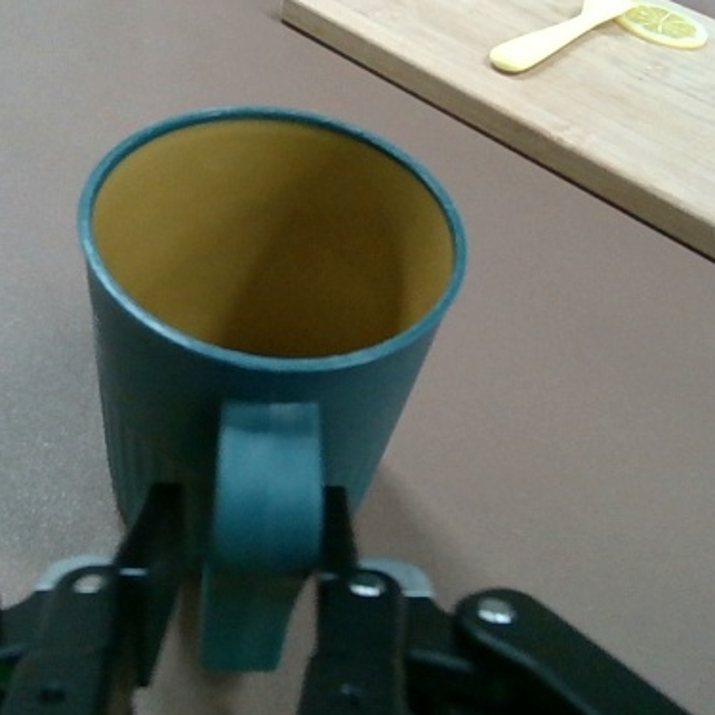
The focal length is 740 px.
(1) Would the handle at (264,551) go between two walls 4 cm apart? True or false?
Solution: True.
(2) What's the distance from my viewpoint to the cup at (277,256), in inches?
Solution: 8.6 in.
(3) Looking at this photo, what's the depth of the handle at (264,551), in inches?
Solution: 4.9 in.
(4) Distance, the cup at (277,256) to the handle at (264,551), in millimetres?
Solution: 107 mm.
